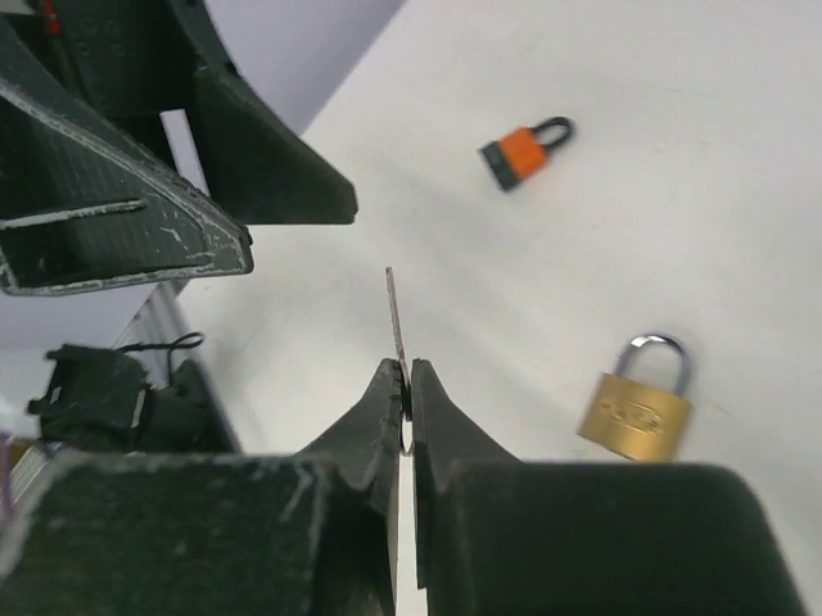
In a re-render with exponential distance fog, which would show stronger contrast, the orange padlock located at column 527, row 150 or the brass padlock located at column 636, row 408?
the brass padlock
Scrolling through this picture from its upper end, which of the brass padlock located at column 636, row 408 or the orange padlock located at column 527, row 150 do you come across first?
the orange padlock
In a re-render with exponential distance fog, which would show stronger contrast, the brass padlock located at column 636, row 408 or the orange padlock located at column 527, row 150?
the brass padlock
Nudging the brass padlock located at column 636, row 408 so it sits nearer the image's vertical centre line means moving it which way, right or left?
left
If the camera panned right, would the brass padlock located at column 636, row 408's distance from the centre of the view grow?
no
